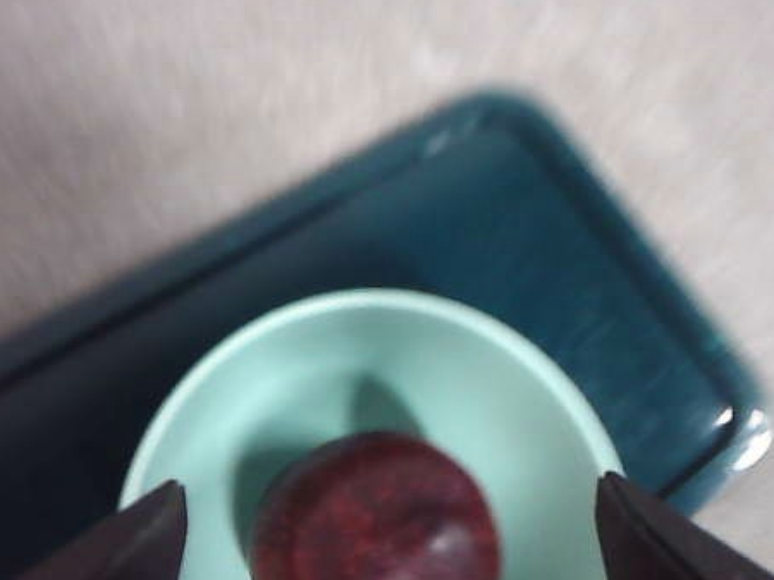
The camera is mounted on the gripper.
Would moving the gripper 7 in in its pointing direction leave it still before the teal bowl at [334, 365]? Answer in JSON. -> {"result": false}
How far must I translate sideways so my jaws align with the teal bowl (inches)? Answer in JSON. Positive means left. -> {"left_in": 0.7}
